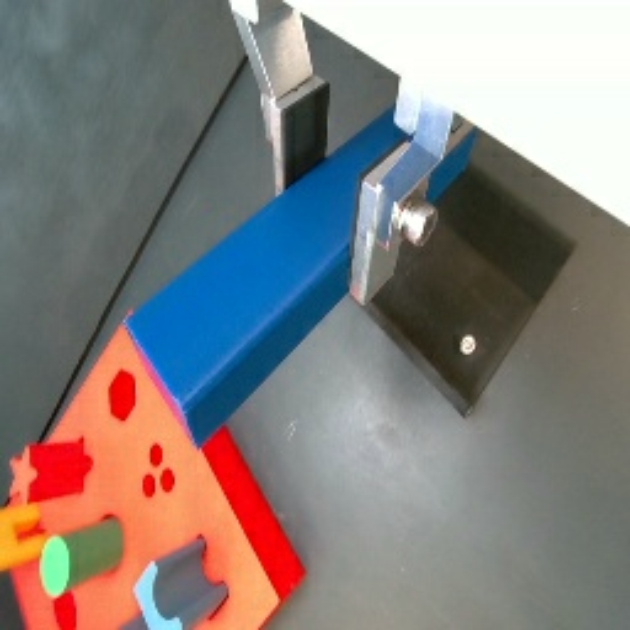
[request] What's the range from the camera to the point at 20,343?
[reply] 41.4 cm
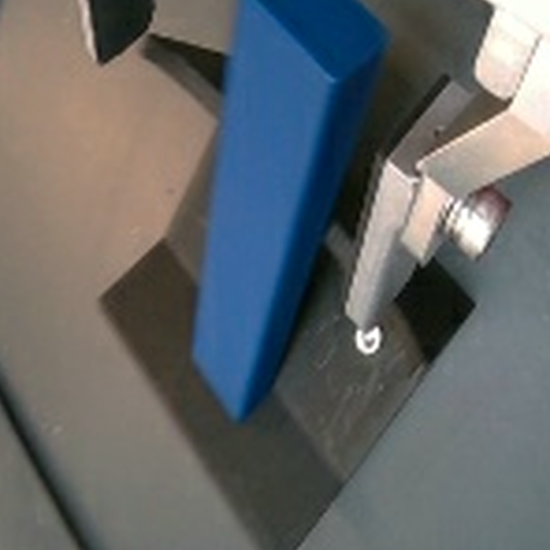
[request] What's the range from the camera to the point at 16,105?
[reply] 33.0 cm
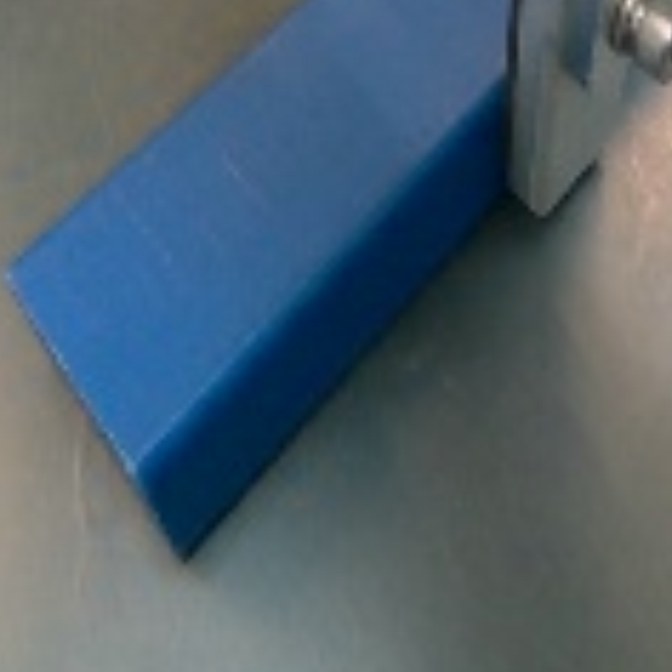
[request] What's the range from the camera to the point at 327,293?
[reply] 12.6 cm
